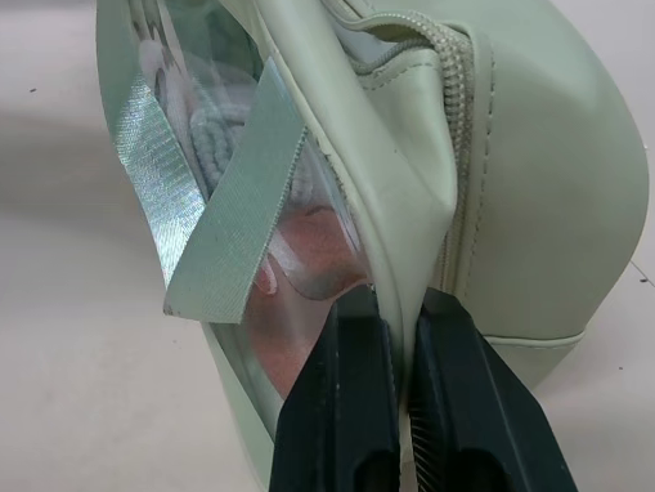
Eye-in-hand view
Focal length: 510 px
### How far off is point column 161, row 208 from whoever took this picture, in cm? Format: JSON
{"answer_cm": 17.2}

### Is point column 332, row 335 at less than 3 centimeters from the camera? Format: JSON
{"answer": false}

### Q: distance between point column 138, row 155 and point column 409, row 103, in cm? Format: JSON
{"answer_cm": 12.6}

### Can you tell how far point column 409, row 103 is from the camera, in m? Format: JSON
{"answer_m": 0.087}

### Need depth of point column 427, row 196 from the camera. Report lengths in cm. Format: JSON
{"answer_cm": 8.1}

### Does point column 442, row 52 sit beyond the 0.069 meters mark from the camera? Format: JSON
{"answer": true}

